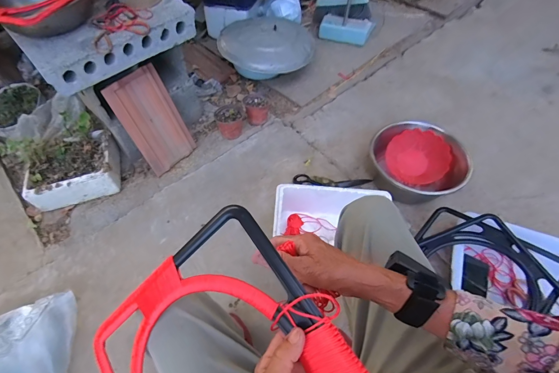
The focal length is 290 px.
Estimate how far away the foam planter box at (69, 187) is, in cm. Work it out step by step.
Opposite edges: (22, 186), (120, 159)
True size ≈ 38.1 cm
Size in the image = √((120 - 22)² + (186 - 159)²) = 102 px
Distance from the camera = focal length × true size / size in the image = 290 × 38.1 / 102 = 108.3 cm
